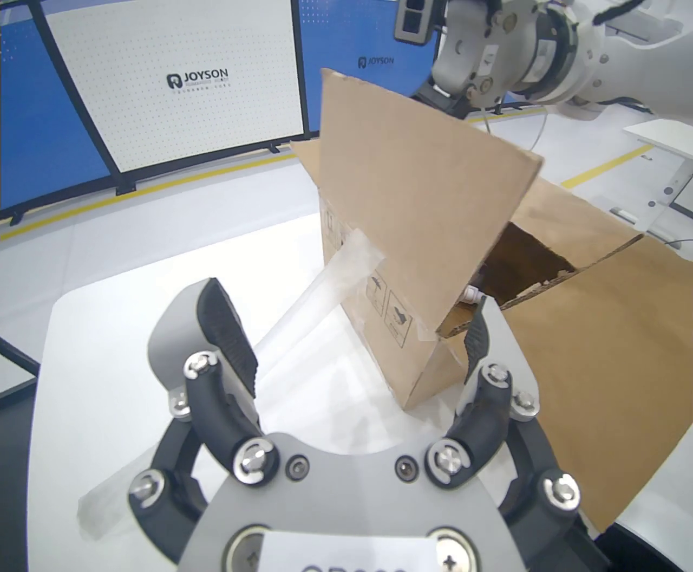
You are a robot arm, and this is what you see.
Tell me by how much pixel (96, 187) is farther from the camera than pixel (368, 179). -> Along the viewing axis, pixel (96, 187) lies beyond pixel (368, 179) by 1.52m.
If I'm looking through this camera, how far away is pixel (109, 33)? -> The distance from the camera to pixel (109, 33) is 1.29m.
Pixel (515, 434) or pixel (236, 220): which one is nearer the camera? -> Checking pixel (515, 434) against pixel (236, 220), the one with less depth is pixel (515, 434).
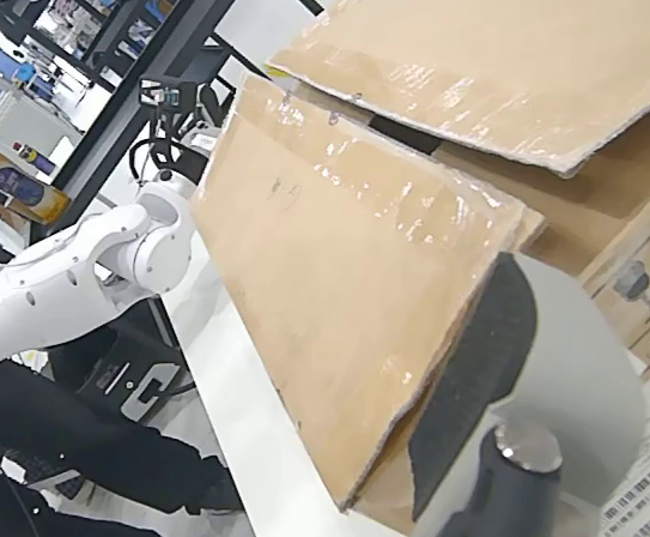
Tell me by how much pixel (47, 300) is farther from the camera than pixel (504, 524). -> Along the viewing axis, pixel (47, 300) lies beyond pixel (504, 524) by 0.51m.
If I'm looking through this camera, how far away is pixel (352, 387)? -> The distance from the camera to pixel (352, 387) is 0.22m.
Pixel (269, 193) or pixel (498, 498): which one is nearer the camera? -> Checking pixel (269, 193) against pixel (498, 498), the one with less depth is pixel (498, 498).
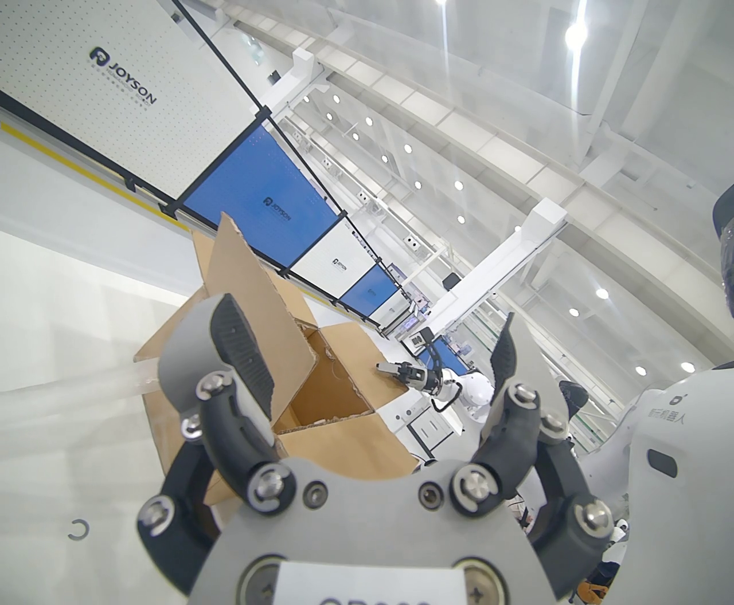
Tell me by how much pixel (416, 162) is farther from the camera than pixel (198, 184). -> Along the viewing axis, pixel (416, 162) lies beyond pixel (198, 184) by 4.53m.
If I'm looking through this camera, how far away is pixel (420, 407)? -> The distance from the camera to pixel (420, 407) is 1.89m.
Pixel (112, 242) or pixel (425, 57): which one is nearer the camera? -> Checking pixel (112, 242) against pixel (425, 57), the one with less depth is pixel (112, 242).
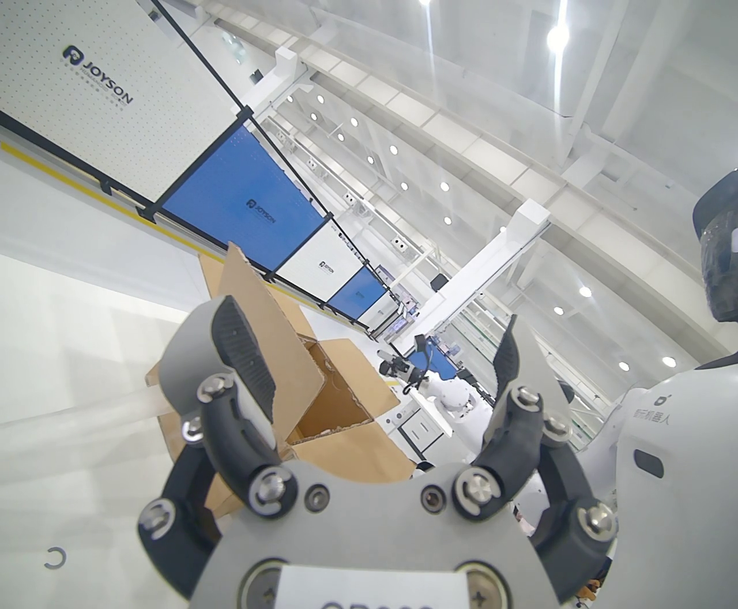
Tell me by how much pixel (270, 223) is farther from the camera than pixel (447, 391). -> Along the viewing axis, pixel (270, 223) lies beyond pixel (447, 391) by 2.27m.
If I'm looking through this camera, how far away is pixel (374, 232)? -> The distance from the camera to pixel (374, 232) is 7.12m.
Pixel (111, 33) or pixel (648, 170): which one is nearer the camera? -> Checking pixel (111, 33) against pixel (648, 170), the one with less depth is pixel (111, 33).
